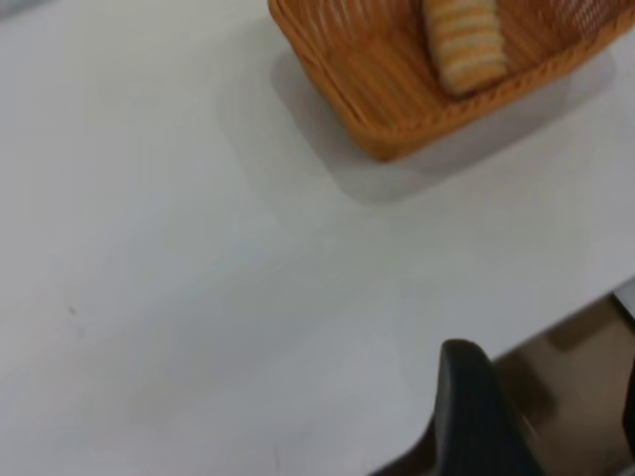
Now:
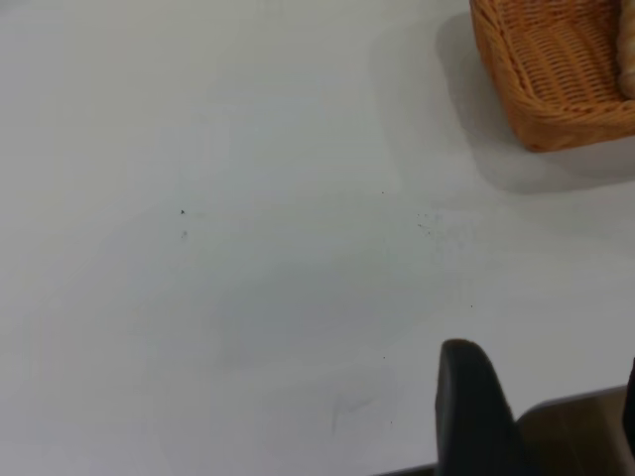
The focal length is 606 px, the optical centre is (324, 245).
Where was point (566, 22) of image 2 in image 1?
[380, 38]
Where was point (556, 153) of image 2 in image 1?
[404, 159]
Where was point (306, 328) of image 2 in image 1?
[226, 386]
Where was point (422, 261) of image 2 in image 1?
[315, 290]
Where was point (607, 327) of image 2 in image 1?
[486, 303]
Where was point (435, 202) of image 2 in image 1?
[312, 232]
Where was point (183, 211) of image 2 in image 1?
[71, 307]
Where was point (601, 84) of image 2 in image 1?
[427, 90]
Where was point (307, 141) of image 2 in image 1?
[177, 205]
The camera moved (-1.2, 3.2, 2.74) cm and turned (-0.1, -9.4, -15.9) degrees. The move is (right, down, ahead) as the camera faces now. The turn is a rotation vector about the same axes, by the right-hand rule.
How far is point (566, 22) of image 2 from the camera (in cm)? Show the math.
In image 1: (380, 38)
Lens distortion: small
Corrected for the turn = (380, 38) rotated by (0.1, 9.4, 15.9) degrees = (539, 67)
Disparity in y = 67 - 22 = 45 px
Pixels from centre = 67 - 245 = -178 px
Depth = (focal length × move down - pixels from centre × move ahead) / disparity = (606 × 3.2 - (-178) × 2.74) / 45 = (1939.2 - (-487.72)) / 45 = 2426.92 / 45 = 53.9 cm
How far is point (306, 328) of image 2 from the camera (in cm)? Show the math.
In image 1: (226, 386)
Lens distortion: small
Corrected for the turn = (226, 386) rotated by (0.1, 9.4, 15.9) degrees = (291, 364)
Disparity in y = 364 - 328 = 36 px
Pixels from centre = 364 - 245 = 119 px
Depth = (focal length × move down - pixels from centre × move ahead) / disparity = (606 × 3.2 - 119 × 2.74) / 36 = (1939.2 - 326.06) / 36 = 1613.14 / 36 = 44.8 cm
